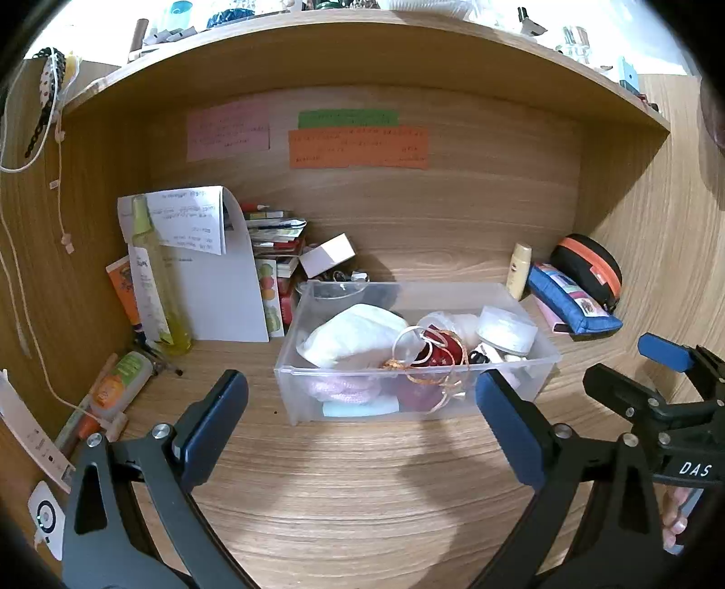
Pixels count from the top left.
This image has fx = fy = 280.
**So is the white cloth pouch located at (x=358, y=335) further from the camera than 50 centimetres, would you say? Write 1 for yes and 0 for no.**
0

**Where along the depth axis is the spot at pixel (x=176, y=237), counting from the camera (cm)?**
about 26 centimetres

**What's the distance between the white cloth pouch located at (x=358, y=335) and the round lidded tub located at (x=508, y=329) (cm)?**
about 15 centimetres

